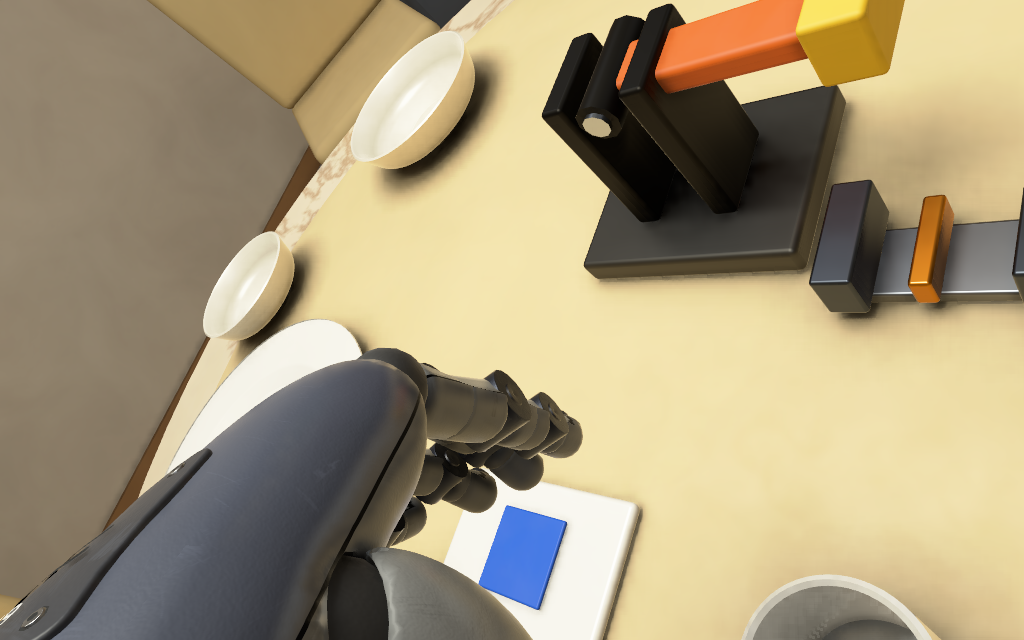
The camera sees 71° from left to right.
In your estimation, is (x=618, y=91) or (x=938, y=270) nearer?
(x=938, y=270)

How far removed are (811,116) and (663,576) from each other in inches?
10.80

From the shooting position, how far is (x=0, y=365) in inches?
95.51

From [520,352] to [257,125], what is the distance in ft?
9.447

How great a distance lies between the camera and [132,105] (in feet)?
8.879

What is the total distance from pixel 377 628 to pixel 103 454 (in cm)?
299.2

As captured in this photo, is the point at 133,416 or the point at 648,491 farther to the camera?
the point at 133,416

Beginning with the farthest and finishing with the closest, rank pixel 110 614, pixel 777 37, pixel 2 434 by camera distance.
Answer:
pixel 2 434, pixel 777 37, pixel 110 614

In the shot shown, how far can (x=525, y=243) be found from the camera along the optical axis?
0.579m

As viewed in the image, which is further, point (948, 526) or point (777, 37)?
point (777, 37)

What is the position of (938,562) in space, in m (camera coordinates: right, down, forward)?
(0.173, 0.098, 0.291)

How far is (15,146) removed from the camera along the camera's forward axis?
8.043 ft

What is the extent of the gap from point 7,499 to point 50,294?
71.2 centimetres

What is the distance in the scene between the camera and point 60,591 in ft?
0.270

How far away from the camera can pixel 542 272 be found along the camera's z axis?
1.793ft

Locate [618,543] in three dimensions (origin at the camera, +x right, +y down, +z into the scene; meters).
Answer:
(0.057, 0.119, 0.382)

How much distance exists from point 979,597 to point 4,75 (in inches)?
118.85

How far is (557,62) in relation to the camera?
685mm

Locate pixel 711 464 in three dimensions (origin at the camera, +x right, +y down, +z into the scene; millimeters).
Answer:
(105, 76, 377)

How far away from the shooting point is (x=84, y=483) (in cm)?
260.2

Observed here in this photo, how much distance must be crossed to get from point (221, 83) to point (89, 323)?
3.583ft

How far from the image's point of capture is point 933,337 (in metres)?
0.335

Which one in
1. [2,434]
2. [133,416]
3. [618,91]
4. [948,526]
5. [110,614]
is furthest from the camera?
[133,416]
